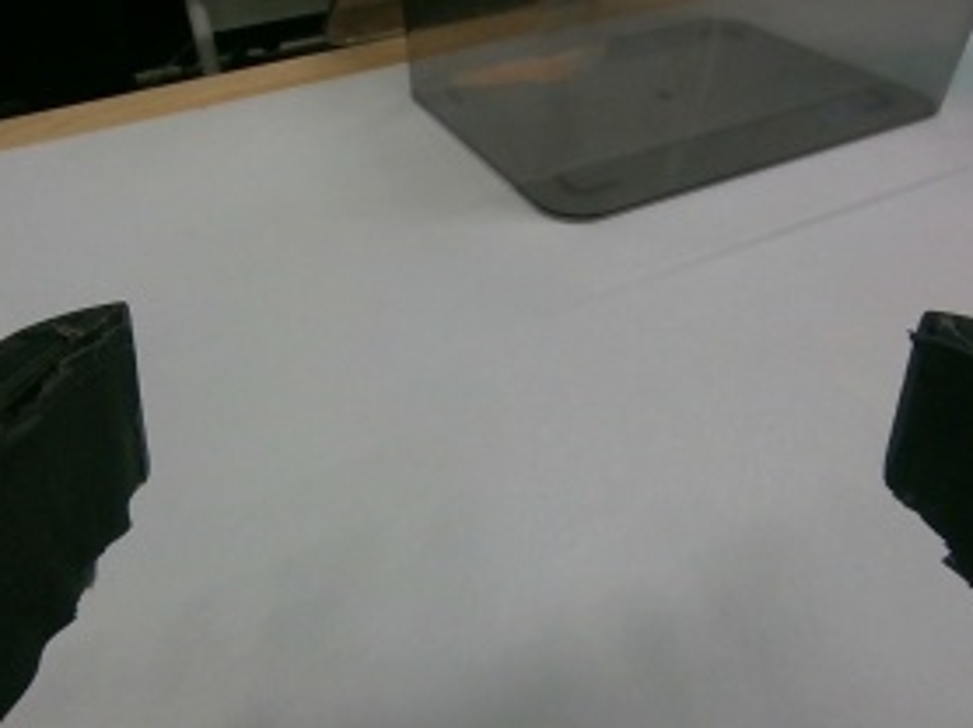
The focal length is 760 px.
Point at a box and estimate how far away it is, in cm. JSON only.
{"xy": [673, 36], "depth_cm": 26.9}
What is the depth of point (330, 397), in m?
0.24
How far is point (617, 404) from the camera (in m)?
0.23
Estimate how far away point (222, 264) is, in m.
0.29
